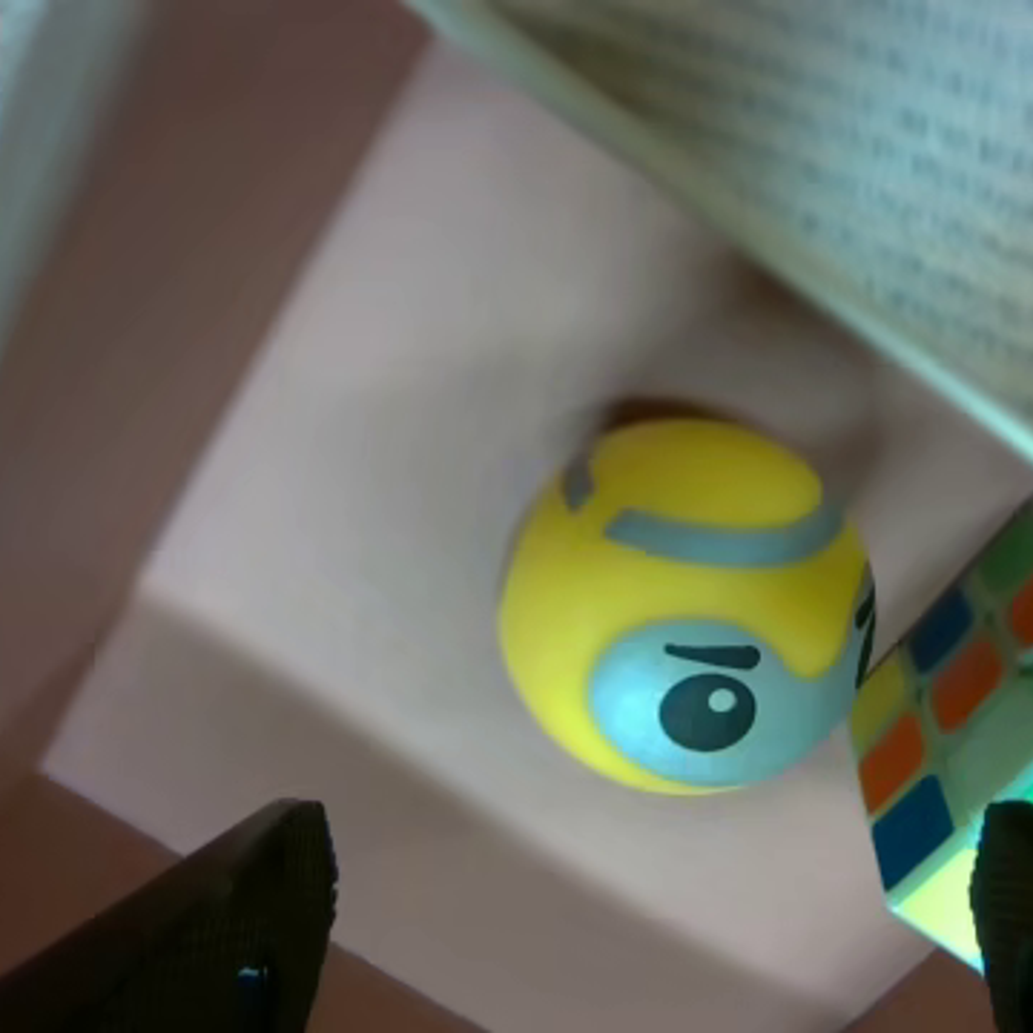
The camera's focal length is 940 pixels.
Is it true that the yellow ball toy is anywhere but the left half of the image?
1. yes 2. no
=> 1.
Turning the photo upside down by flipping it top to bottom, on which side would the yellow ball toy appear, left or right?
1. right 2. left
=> 1.
